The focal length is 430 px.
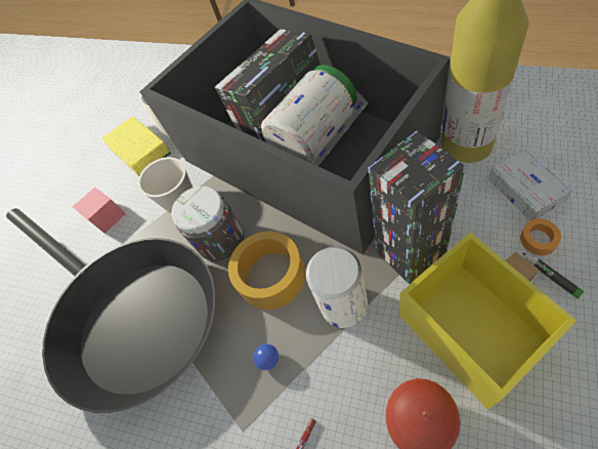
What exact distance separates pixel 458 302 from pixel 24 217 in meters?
0.669

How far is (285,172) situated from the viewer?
567mm

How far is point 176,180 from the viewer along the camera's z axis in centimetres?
74.1

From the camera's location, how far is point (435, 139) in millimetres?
700

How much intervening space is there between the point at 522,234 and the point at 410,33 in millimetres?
1611

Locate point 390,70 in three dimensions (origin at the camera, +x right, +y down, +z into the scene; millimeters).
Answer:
(144, -242, 648)

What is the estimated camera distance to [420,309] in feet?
1.614

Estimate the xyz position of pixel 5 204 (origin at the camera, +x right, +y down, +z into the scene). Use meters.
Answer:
(-0.532, -0.039, 0.831)

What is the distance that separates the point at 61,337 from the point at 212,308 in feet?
0.726

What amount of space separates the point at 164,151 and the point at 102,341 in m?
0.340

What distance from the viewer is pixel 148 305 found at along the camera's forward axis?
66.2cm

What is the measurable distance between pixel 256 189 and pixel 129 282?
24.0cm

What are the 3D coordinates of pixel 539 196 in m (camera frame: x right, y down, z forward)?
(0.351, -0.041, 0.593)

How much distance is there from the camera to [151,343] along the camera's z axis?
2.072 feet

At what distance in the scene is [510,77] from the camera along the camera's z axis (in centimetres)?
53.7

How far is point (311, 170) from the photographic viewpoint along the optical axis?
0.519 m

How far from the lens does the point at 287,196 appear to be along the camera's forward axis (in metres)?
0.632
